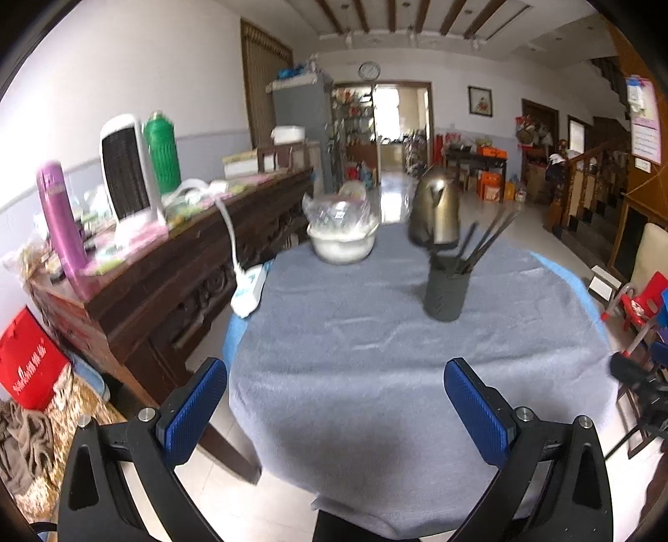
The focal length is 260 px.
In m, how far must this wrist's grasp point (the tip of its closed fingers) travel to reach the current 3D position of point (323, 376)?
0.259

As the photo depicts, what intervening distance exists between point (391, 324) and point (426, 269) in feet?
0.735

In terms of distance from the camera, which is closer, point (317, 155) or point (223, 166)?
point (223, 166)

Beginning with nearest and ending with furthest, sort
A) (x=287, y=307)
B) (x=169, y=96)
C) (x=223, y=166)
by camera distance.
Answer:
(x=287, y=307), (x=169, y=96), (x=223, y=166)

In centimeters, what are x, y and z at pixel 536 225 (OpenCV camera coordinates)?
(262.5, -77.4, 247.6)

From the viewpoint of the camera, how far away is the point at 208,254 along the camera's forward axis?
480 millimetres

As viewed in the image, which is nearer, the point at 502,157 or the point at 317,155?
the point at 317,155

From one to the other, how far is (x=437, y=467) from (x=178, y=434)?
0.989 feet

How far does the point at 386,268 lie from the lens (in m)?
0.619

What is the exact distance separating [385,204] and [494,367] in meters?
3.240

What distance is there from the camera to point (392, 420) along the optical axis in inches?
11.62

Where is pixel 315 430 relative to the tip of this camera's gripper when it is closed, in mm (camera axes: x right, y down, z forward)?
(-23, 153, 165)

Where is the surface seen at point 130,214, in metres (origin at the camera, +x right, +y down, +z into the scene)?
(-0.383, -0.134, 0.362)

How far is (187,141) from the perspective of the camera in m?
1.423

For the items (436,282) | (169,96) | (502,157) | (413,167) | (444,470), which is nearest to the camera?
(444,470)

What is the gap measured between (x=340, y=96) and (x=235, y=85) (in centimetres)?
263.8

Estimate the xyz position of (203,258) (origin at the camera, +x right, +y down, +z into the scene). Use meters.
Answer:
(-0.259, -0.054, 0.465)

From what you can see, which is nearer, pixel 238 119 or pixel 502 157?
pixel 238 119

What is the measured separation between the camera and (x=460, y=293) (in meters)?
0.423

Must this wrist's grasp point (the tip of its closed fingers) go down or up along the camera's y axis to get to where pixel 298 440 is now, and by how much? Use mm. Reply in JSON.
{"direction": "down", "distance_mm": 165}

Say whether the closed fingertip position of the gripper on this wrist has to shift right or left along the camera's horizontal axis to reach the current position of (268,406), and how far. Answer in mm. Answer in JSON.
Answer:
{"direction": "left", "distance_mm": 91}

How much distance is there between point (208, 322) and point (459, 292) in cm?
50.3

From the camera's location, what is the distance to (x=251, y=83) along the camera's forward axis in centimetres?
202.3

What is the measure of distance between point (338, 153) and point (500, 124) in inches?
122.15

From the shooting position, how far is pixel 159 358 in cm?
36.0

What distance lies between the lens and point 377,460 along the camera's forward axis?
10.04 inches

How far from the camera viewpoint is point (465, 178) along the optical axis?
12.134 feet
